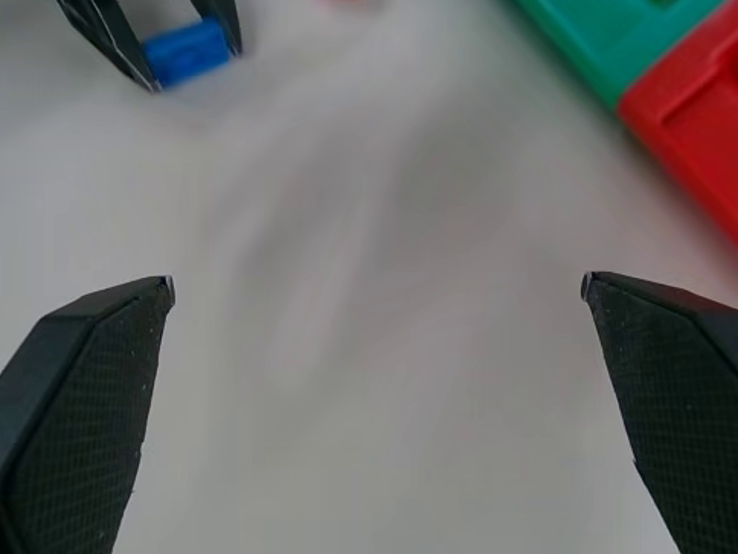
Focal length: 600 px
<question>How far away from the viewer does the spot at pixel x=231, y=161 sit, in cm?</question>
<answer>21.3</answer>
<question>How much further away from here is the spot at pixel x=284, y=110 than the spot at pixel x=660, y=103, in cm?</question>
<answer>4.1</answer>
<question>Depth estimate for the spot at pixel x=484, y=118, please. Answer in cm.</question>
<answer>22.7</answer>
<question>Tell me how far into the scene the spot at pixel x=137, y=46 sits, measured from the camera. Answer in cm.</question>
<answer>21.1</answer>
<question>What distance is the spot at pixel x=708, y=48 from the camera at, in cm?</question>
<answer>17.7</answer>
<question>Depth of the spot at pixel x=592, y=22 from the viewer, in cm?</question>
<answer>20.3</answer>
<question>Any idea how far the spot at pixel x=660, y=103 is from the spot at pixel x=284, y=110, in cm?</question>
<answer>12.9</answer>
